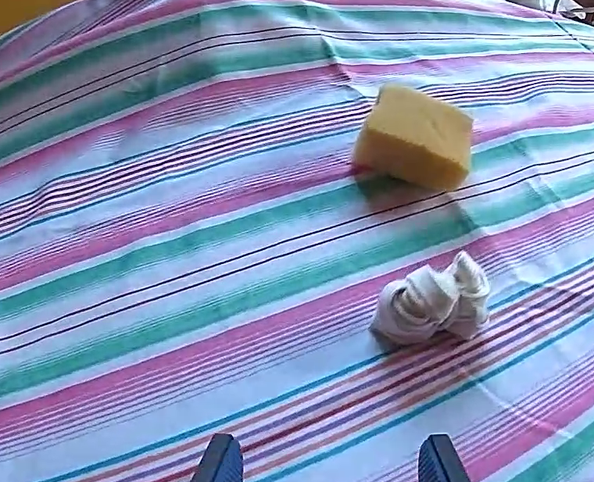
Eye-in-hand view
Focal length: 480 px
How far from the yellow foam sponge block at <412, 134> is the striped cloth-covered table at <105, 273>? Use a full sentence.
The distance of the striped cloth-covered table at <105, 273> from the yellow foam sponge block at <412, 134> is about 18.0 cm.
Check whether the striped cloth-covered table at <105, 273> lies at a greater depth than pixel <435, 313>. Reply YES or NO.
YES
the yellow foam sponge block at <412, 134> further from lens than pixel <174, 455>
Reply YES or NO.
YES
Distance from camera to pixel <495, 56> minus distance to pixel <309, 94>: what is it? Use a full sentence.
The depth gap between pixel <309, 94> and the farther pixel <495, 56> is 7.0 cm.
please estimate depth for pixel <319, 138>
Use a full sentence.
The camera is separated from pixel <319, 138> by 30.8 cm.
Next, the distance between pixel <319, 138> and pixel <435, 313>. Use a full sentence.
The straight-line distance between pixel <319, 138> and pixel <435, 313> is 15.5 cm.
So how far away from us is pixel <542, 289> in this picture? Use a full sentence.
In this image, the depth of pixel <542, 289> is roughly 23.7 cm.
